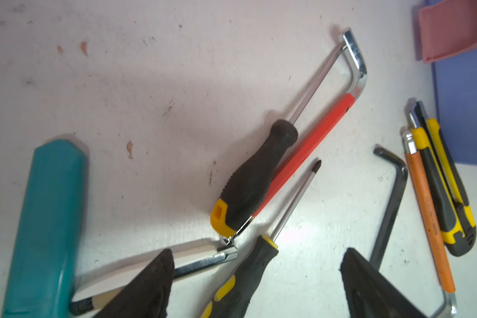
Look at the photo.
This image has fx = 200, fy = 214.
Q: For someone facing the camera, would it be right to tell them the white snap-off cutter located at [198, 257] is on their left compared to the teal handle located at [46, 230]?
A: yes
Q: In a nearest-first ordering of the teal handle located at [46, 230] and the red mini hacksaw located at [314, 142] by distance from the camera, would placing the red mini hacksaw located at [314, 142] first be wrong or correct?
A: wrong
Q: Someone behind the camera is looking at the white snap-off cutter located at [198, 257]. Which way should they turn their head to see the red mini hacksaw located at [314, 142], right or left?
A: right
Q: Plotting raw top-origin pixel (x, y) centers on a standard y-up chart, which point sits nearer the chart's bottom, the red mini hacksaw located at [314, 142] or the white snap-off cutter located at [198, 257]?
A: the red mini hacksaw
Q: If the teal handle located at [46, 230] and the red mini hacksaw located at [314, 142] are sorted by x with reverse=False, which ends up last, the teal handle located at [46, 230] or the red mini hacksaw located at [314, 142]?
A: the red mini hacksaw
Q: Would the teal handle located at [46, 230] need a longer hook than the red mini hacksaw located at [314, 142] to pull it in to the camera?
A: no
